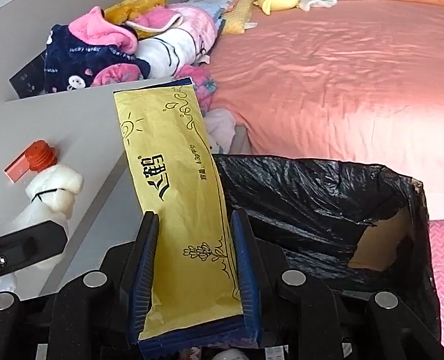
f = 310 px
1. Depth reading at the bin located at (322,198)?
39.7 centimeters
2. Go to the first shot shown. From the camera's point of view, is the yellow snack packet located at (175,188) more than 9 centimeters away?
Yes
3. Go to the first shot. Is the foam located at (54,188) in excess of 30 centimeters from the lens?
No
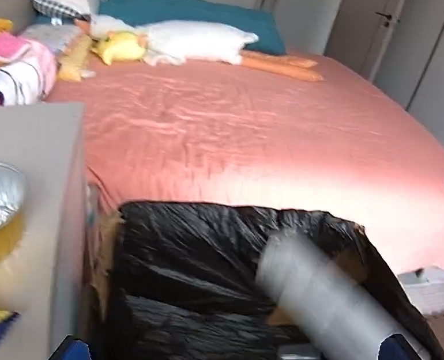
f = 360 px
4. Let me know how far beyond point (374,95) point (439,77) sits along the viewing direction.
30.8 centimeters
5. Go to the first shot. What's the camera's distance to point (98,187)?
31.8 centimeters
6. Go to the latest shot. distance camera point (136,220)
40.1 centimeters
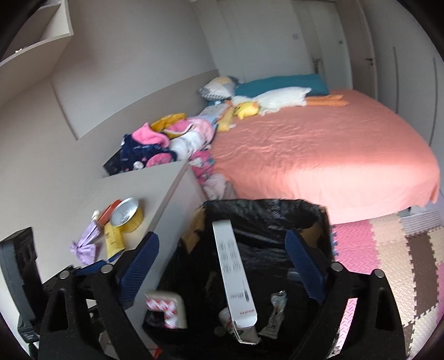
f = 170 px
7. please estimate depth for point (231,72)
233.5 centimeters
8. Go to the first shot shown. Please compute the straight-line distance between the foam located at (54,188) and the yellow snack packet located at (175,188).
9.3 centimeters
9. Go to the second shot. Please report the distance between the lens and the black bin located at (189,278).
45.5 centimeters
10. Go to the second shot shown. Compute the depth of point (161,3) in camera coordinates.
171.1 centimeters
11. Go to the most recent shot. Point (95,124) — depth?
60.0 centimeters
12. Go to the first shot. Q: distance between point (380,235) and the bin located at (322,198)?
10.8 centimeters
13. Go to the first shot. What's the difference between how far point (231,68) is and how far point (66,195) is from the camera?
80.5 centimeters
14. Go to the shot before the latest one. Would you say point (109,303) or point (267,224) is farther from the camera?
Point (267,224)
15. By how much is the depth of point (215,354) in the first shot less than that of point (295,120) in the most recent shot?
67.5 centimeters
